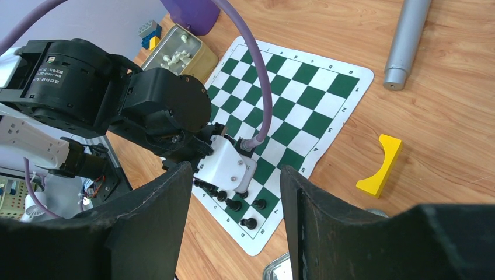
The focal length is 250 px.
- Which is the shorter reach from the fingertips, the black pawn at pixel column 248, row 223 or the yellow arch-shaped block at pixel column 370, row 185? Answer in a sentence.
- If you compare the black pawn at pixel column 248, row 223 and the yellow arch-shaped block at pixel column 370, row 185, the one nearest the gripper jaws is the yellow arch-shaped block.
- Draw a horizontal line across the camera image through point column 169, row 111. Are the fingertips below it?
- Yes.
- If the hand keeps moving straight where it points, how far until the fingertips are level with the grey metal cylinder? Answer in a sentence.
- Moving straight along its axis, the tool tip reaches the level of the grey metal cylinder after 9 inches.
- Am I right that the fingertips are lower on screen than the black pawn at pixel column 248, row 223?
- No.
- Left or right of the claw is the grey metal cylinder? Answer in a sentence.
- To line up with the grey metal cylinder, the gripper must shift right.
